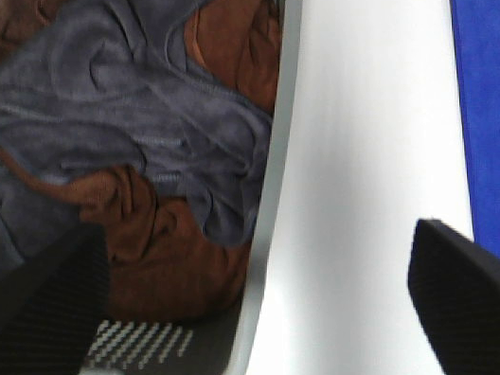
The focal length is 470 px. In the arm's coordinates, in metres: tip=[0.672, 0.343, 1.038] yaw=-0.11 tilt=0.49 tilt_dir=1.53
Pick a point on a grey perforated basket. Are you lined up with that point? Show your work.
Grey perforated basket: pixel (209, 348)
Spot straight below the gripper: (260, 218)
Error right in the picture: about -0.033 m
Error up in the picture: about -0.089 m
Picture right, in the arm's axes = (cos(yaw), sin(yaw)) = (cos(-0.11), sin(-0.11)) = (0.994, -0.110)
Picture up, in the arm's axes = (-sin(yaw), cos(yaw)) = (0.110, 0.994)
Move = error right * picture right + error up * picture up = -0.033 * (0.994, -0.110) + (-0.089) * (0.110, 0.994) = (-0.043, -0.085) m
Target = tip + move = (0.672, 0.343) + (-0.043, -0.085) = (0.629, 0.258) m
Distance to move = sqrt((-0.043)^2 + (-0.085)^2) = 0.095 m
Lined up (within 0.02 m)? 0.095 >= 0.02, so no
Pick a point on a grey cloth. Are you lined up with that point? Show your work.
Grey cloth: pixel (102, 91)
Spot straight below the gripper: (260, 218)
Error right in the picture: about -0.132 m
Error up in the picture: about 0.095 m
Picture right, in the arm's axes = (cos(yaw), sin(yaw)) = (cos(-0.11), sin(-0.11)) = (0.994, -0.110)
Picture up, in the arm's axes = (-sin(yaw), cos(yaw)) = (0.110, 0.994)
Move = error right * picture right + error up * picture up = -0.132 * (0.994, -0.110) + 0.095 * (0.110, 0.994) = (-0.121, 0.109) m
Target = tip + move = (0.672, 0.343) + (-0.121, 0.109) = (0.551, 0.452) m
Distance to move = sqrt((-0.121)^2 + 0.109^2) = 0.163 m
Lined up (within 0.02 m)? 0.163 >= 0.02, so no
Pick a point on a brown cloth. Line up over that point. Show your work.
Brown cloth: pixel (231, 36)
Spot straight below the gripper: (260, 218)
Error right in the picture: about -0.028 m
Error up in the picture: about 0.144 m
Picture right, in the arm's axes = (cos(yaw), sin(yaw)) = (cos(-0.11), sin(-0.11)) = (0.994, -0.110)
Picture up, in the arm's axes = (-sin(yaw), cos(yaw)) = (0.110, 0.994)
Move = error right * picture right + error up * picture up = -0.028 * (0.994, -0.110) + 0.144 * (0.110, 0.994) = (-0.012, 0.146) m
Target = tip + move = (0.672, 0.343) + (-0.012, 0.146) = (0.660, 0.489) m
Distance to move = sqrt((-0.012)^2 + 0.146^2) = 0.146 m
Lined up before the move (within 0.02 m)? 0.146 >= 0.02, so no
